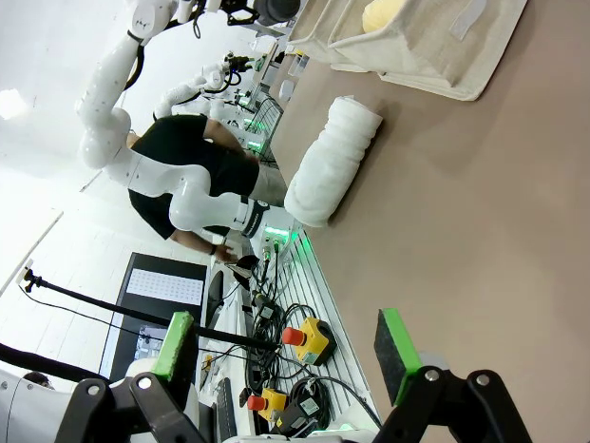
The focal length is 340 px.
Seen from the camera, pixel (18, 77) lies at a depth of 3.383 meters.
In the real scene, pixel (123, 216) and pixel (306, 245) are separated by 3.899 meters, point to point.
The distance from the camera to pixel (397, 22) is 0.279 meters.
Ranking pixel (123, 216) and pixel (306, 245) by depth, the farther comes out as pixel (123, 216).
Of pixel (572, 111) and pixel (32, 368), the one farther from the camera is pixel (32, 368).
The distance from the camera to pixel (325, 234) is 0.588 meters.
